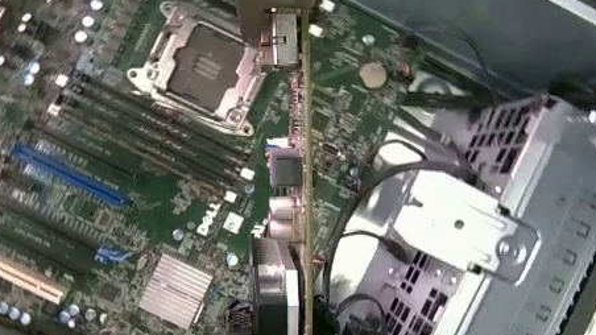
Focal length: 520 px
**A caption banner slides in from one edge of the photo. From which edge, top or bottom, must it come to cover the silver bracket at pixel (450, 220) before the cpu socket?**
bottom

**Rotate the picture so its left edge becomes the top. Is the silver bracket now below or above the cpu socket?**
below

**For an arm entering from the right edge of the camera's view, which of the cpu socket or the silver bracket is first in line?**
the silver bracket

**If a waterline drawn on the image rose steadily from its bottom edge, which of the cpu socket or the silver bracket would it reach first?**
the silver bracket

